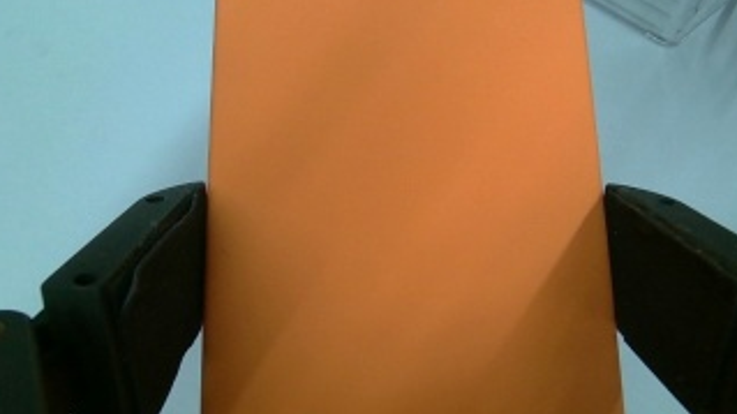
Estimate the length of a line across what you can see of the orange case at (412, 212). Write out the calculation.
Actual size ≈ 6.8 cm
Opposite edges: (211, 212), (601, 212)
Size in the image = 601 − 211 = 390 px
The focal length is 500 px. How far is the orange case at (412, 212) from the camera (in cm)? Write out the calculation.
Depth = focal length × actual size / size in the image = 500 × 6.8 / 390 = 8.7 cm
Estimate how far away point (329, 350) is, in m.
0.08
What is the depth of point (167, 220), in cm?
7.8
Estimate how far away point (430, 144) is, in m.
0.09
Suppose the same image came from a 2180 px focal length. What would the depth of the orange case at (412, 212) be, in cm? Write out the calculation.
Depth = focal length × actual size / size in the image = 2180 × 6.8 / 390 = 38.0 cm
